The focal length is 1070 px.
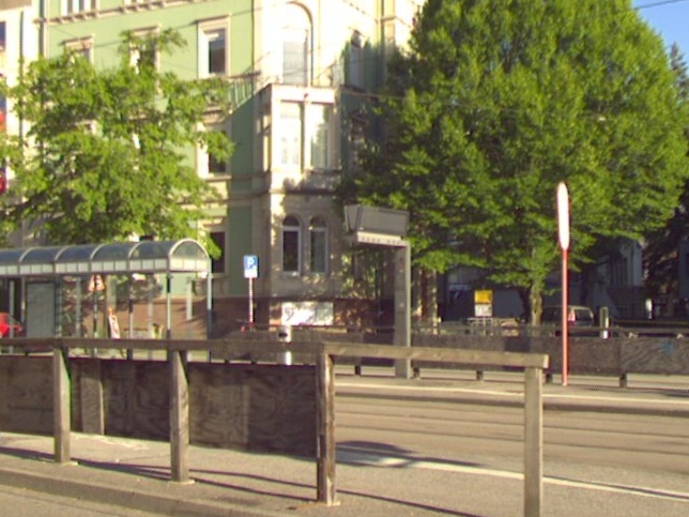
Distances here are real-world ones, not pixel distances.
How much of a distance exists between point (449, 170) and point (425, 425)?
69.4 feet

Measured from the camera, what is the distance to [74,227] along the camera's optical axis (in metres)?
37.8

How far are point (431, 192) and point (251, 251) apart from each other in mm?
7663

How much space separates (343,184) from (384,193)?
23.4ft

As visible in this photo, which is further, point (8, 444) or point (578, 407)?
point (578, 407)

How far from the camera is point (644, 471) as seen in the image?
8.75 metres

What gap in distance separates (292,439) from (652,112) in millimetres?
31958

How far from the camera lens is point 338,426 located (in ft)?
23.6

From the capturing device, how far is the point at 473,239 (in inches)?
1497

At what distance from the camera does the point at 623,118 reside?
119 ft

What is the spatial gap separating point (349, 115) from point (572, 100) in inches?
453

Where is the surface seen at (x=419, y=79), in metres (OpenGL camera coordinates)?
(2.77, 6.46, -40.28)

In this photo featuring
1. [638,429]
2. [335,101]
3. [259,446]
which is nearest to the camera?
[259,446]

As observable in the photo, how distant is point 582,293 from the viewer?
70.7 metres

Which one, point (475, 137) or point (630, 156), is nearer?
point (475, 137)

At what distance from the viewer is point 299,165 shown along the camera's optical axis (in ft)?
157

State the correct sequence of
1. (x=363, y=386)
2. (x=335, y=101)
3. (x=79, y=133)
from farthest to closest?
(x=335, y=101) > (x=79, y=133) > (x=363, y=386)

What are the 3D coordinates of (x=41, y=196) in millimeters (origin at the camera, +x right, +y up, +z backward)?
(-11317, 2223, -39200)

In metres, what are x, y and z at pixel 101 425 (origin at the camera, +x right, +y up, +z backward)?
(-2.00, -1.33, -8.64)

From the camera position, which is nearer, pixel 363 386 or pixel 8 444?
pixel 8 444

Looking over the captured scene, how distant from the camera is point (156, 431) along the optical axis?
26.9ft

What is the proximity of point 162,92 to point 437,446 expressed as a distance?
3378 centimetres

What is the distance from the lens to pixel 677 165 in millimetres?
39125
